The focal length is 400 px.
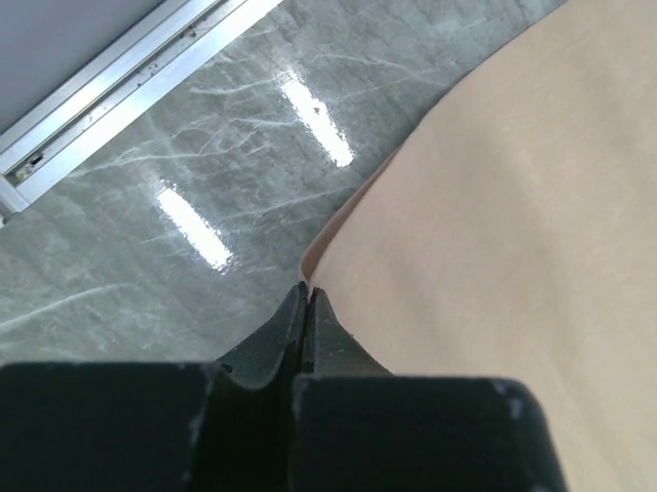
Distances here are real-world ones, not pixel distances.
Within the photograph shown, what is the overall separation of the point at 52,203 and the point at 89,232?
0.025 metres

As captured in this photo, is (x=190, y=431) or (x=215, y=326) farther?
(x=215, y=326)

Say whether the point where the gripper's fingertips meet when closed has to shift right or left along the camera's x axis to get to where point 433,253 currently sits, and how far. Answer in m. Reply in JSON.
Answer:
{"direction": "right", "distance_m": 0.071}

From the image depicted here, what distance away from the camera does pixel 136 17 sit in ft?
0.790

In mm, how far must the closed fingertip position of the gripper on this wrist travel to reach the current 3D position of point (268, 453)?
90

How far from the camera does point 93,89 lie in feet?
0.776

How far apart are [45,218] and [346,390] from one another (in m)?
0.257

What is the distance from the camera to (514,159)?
0.245m

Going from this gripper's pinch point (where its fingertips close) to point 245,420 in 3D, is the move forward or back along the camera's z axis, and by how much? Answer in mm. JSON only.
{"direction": "back", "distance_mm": 100}

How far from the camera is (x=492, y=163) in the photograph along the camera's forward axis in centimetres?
24.4

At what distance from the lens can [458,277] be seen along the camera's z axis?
0.825ft

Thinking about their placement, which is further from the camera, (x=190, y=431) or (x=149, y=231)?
(x=149, y=231)

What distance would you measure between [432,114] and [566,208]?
10.7 centimetres

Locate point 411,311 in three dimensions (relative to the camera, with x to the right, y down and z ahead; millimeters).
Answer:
(52, 39, 250)

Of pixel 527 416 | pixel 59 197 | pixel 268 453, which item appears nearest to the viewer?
pixel 527 416

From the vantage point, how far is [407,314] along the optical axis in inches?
9.84

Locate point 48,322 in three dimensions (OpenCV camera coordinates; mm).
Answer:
(-168, 45, 240)

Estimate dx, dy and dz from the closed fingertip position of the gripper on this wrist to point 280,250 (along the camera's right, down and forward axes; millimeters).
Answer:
(-22, -16, 97)

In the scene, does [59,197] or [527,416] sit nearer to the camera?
[527,416]

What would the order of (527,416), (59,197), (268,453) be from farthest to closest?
(59,197) → (268,453) → (527,416)

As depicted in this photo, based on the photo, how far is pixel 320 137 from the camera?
23.5cm

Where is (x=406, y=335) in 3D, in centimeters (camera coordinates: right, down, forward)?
(4.9, 5.5, 25.2)

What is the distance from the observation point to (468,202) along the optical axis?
24.5 centimetres

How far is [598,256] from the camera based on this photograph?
263 millimetres

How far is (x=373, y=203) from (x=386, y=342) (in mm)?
87

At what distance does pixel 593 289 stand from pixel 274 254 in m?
0.213

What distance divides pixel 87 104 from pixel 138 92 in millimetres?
34
